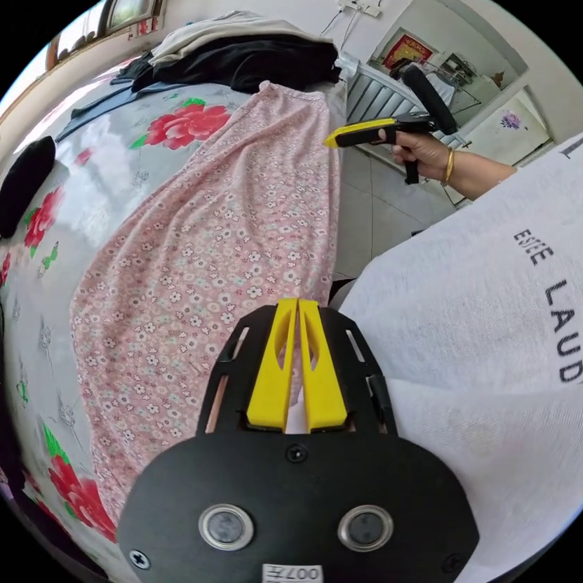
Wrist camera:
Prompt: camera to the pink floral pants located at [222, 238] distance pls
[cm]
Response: 21.2 cm.

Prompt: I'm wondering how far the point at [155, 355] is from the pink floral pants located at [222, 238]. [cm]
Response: 14.2 cm.

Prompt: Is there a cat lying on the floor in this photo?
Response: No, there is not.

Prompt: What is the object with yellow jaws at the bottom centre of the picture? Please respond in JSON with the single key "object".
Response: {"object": "gripper"}

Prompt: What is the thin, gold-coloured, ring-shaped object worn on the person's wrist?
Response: A bracelet

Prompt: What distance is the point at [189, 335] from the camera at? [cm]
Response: 17.5 cm.

